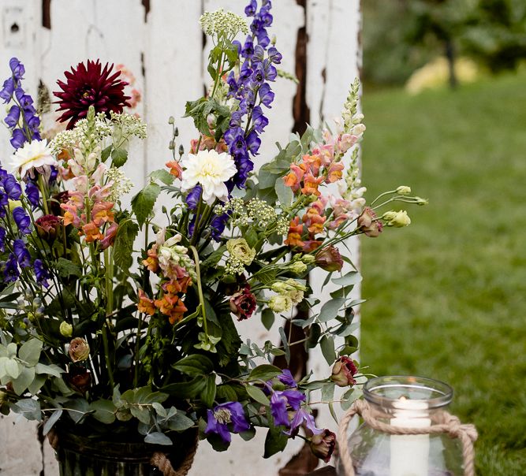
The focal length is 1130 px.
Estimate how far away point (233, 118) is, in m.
1.67
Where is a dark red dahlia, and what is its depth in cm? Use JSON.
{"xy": [90, 91], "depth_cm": 169.7}
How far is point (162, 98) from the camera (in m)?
2.30
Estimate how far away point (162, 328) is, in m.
1.76
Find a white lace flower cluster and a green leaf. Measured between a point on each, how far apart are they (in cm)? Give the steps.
White lace flower cluster: at (253, 214), depth ≈ 172.2 cm
Green leaf: at (124, 245), depth ≈ 173.4 cm
Gap in the image plane ≈ 20.4 cm
Depth gap = 173.4 − 172.2 = 1.2 cm
Total distance = √(gap in the image plane² + depth gap²) = √(20.4² + 1.2²) = 20.4 cm
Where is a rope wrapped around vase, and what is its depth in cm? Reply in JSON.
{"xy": [436, 429], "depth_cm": 165.9}
